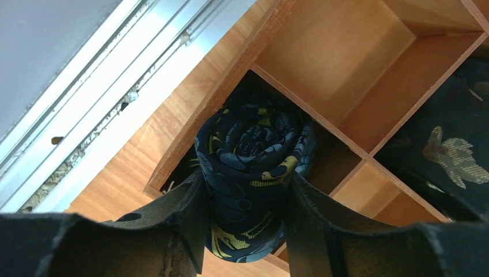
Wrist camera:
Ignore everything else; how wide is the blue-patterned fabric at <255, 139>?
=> It measures about 4.2 centimetres.
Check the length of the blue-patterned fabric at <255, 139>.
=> 8.8 centimetres.
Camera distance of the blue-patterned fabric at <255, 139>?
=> Depth: 11.8 centimetres.
